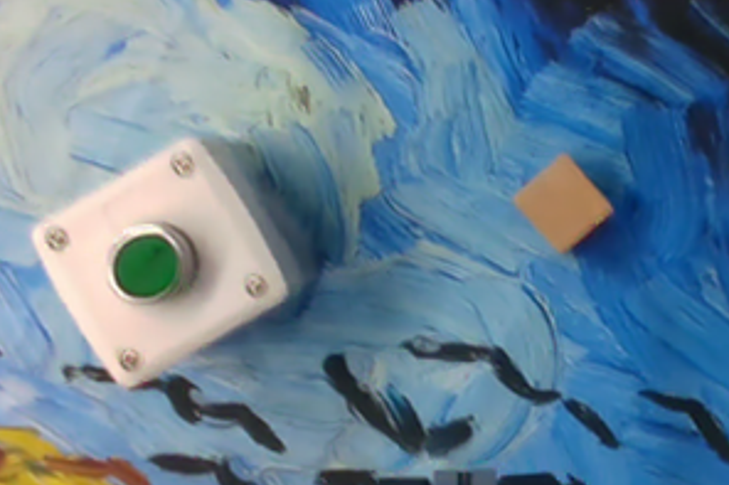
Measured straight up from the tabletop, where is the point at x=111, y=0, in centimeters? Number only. 0.0
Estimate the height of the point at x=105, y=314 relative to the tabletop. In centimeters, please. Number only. 7.2
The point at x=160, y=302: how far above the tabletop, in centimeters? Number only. 8.2
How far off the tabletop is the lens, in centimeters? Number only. 47.4
